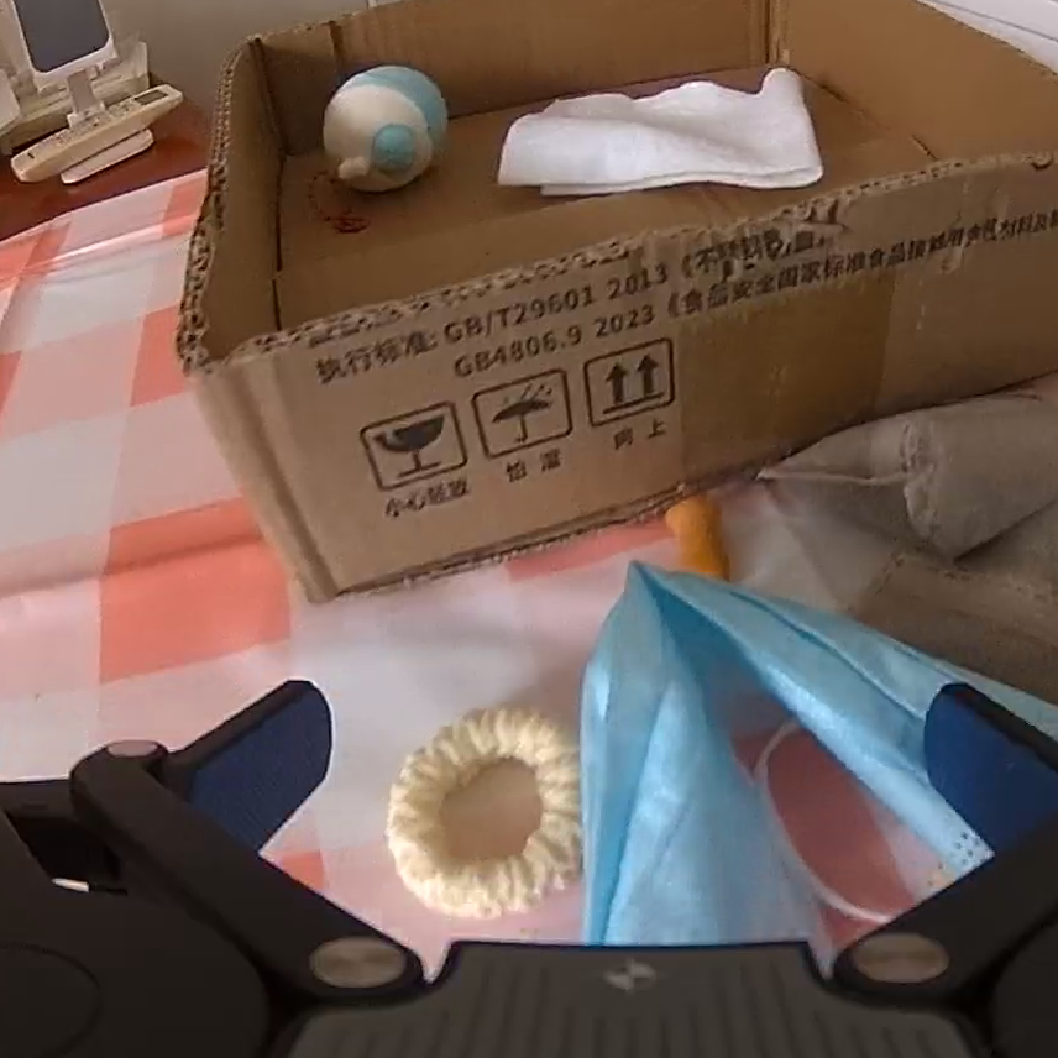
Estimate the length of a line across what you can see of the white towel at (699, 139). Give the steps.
Physical size: about 11.0 cm
Edges: (499, 169), (810, 123)
Apparent size = sqrt((810 - 499)^2 + (169 - 123)^2) = 314 px
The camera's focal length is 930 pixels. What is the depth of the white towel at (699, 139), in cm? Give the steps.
Distance from the camera = focal length * physical size / apparent size = 930 * 11.0 / 314 = 32.6 cm
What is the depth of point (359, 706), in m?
0.194
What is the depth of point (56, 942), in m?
0.052
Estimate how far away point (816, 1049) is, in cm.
4.8
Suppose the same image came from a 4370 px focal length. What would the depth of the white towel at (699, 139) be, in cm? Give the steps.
Distance from the camera = focal length * physical size / apparent size = 4370 * 11.0 / 314 = 153.1 cm
